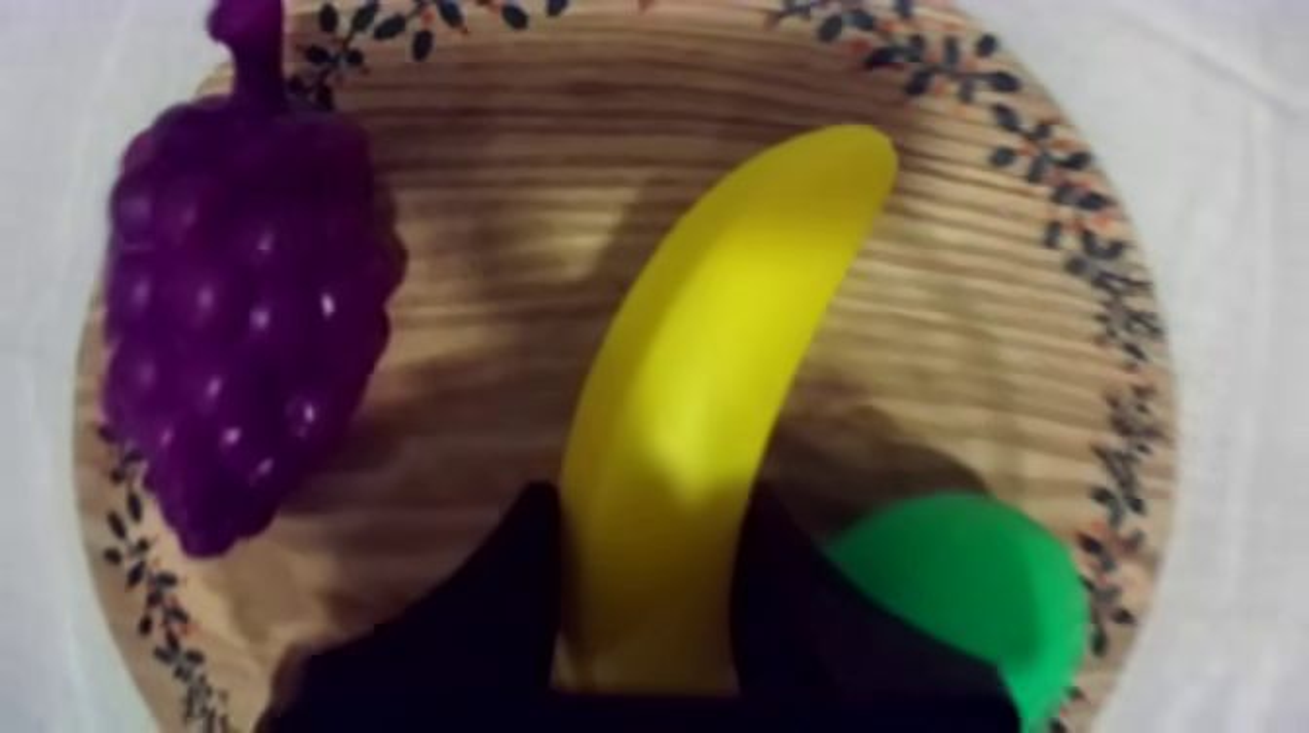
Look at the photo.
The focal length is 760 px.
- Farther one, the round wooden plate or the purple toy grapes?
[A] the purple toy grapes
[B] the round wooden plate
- B
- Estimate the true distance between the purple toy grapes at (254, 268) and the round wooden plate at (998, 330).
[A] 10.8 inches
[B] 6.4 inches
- B
